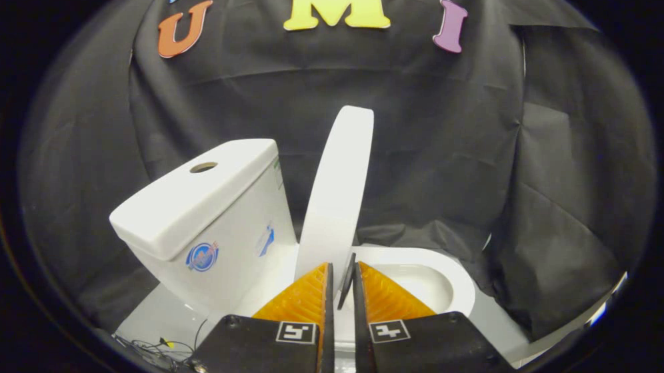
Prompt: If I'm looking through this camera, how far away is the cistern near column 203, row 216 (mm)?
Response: 201 millimeters

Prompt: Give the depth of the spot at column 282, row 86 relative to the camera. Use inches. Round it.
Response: 27 inches

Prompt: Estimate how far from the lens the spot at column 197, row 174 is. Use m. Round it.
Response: 0.25 meters

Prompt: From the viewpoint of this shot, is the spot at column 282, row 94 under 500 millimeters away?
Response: no

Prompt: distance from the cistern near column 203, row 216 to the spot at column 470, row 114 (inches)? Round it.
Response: 35 inches

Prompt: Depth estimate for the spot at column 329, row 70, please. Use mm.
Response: 646 millimeters

